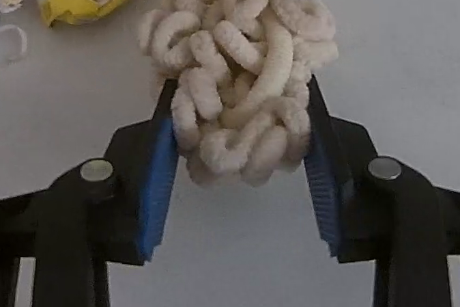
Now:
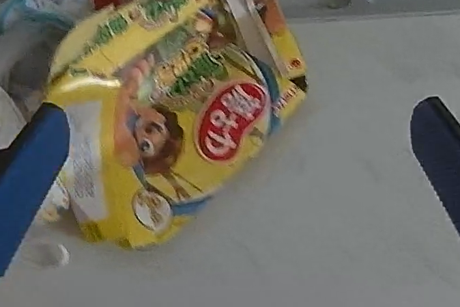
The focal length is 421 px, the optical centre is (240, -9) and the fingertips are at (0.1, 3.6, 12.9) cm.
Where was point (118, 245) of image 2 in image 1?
[65, 20]
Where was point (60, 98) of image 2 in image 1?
out of view
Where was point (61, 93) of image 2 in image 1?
out of view
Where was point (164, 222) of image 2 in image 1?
out of view
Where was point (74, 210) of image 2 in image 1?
out of view
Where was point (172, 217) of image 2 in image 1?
out of view
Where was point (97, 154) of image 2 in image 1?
out of view
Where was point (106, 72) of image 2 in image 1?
out of view
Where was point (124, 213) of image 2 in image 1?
out of view
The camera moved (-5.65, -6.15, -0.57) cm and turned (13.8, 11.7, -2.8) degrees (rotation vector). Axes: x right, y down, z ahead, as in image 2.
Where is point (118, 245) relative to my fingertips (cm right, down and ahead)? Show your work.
Match in image 1: (65, 20)
Lens distortion: large, but it mostly cancels out here
Without the rotation = (65, 20) rotated by (-13.8, -11.7, 2.8) degrees = (-63, 124)
Parallax in x = -63 - 118 = -181 px
Pixels from centre = -63 - 240 = -303 px
Depth = (focal length · move right - pixels from centre · move ahead) / parallax = (421 · (-5.65) - (-303) · (-0.57)) / (-181) = (-2378.65 - 172.71) / (-181) = -2551.36 / (-181) = 14.1 cm
Right of the camera ≈ -4.9 cm
Down from the camera ≈ 10.2 cm
Offset = (right, down, depth) - fingertips = (-4.9, 10.2, 14.1) - (0.1, 3.6, 12.9) = (-5.0, 6.6, 1.2) cm
Would closing now pinch that exact spot? no
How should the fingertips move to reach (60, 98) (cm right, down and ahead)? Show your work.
Match in image 1: out of view, so can't triangulate
Depth by eye ≈ 15.6 cm
Right of the camera ≈ -7.3 cm
Down from the camera ≈ 4.3 cm
Offset = (right, down, depth) - fingertips = (-7.3, 4.3, 15.6) - (0.1, 3.6, 12.9) = (-7.4, 0.7, 2.7) cm
Would closing now pinch that exact spot? no
